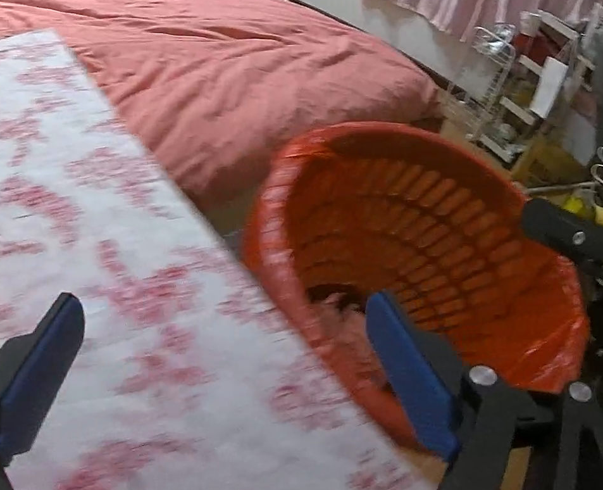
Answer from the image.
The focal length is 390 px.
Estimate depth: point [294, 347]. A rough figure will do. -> 18cm
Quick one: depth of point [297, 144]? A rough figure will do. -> 28cm
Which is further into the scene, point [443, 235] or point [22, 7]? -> point [22, 7]
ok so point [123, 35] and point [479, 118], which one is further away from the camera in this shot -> point [479, 118]
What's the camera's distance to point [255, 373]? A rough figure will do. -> 16cm
